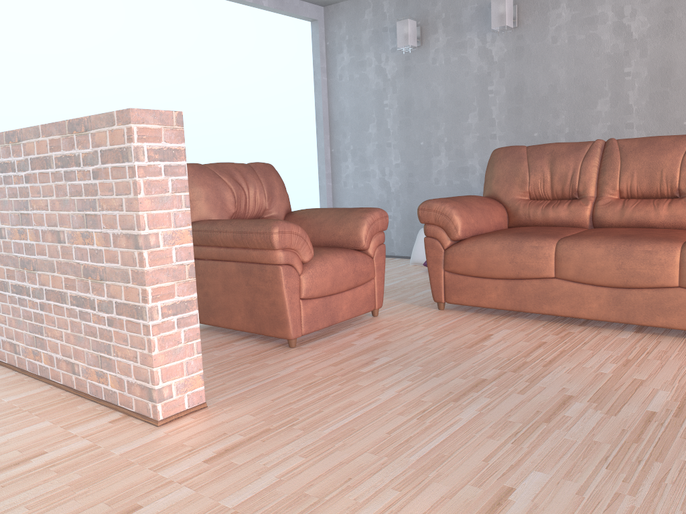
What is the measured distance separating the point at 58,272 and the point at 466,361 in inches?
67.2

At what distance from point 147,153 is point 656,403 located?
1897 millimetres

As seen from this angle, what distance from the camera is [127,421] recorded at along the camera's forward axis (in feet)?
6.78

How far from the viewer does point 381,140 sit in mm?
5661

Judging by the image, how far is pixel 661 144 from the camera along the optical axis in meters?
3.35

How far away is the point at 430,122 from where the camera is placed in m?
5.31

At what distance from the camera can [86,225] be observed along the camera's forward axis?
214cm

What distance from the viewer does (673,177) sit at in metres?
3.25

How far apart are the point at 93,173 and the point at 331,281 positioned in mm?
1303

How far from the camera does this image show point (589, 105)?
446 centimetres

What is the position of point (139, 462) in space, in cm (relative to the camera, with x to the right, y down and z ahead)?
(-60, 61, 176)

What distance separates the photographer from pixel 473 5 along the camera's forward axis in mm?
4912

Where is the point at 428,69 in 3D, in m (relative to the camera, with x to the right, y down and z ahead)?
(0.76, -1.66, 5.25)

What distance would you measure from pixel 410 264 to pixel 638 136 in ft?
6.71

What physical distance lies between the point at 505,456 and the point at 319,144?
4709 millimetres

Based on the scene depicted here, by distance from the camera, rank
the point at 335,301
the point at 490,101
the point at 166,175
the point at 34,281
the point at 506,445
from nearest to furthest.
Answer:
the point at 506,445 < the point at 166,175 < the point at 34,281 < the point at 335,301 < the point at 490,101

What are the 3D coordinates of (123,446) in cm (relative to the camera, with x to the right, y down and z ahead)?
(-69, 60, 188)

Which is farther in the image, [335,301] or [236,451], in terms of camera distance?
[335,301]

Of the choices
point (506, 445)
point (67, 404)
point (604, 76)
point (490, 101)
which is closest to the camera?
point (506, 445)

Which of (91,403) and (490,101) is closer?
(91,403)

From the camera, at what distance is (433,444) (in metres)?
1.80

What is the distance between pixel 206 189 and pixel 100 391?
132 centimetres

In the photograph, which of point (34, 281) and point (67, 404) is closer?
point (67, 404)
